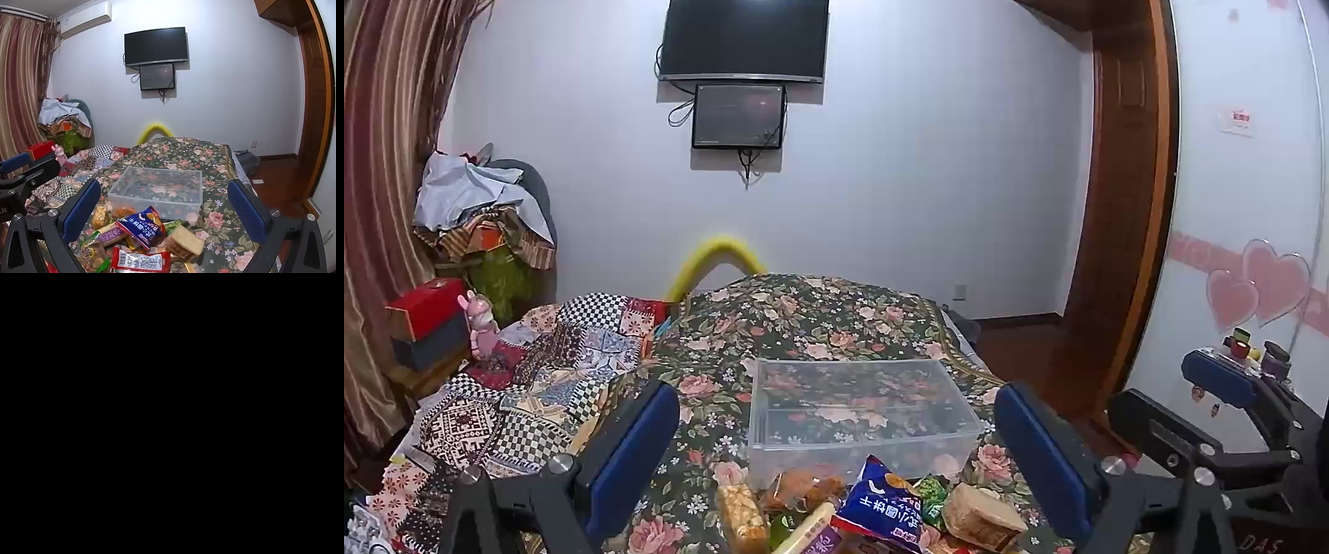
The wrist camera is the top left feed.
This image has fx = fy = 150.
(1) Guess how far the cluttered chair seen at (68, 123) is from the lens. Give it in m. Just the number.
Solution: 1.514
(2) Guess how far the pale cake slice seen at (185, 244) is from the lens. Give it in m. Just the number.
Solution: 0.241
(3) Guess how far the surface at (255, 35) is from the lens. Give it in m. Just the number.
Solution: 1.347
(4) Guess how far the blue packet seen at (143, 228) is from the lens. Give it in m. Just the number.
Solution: 0.280
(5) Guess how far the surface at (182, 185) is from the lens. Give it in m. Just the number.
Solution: 0.490
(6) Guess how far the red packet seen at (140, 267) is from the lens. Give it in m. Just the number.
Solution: 0.197
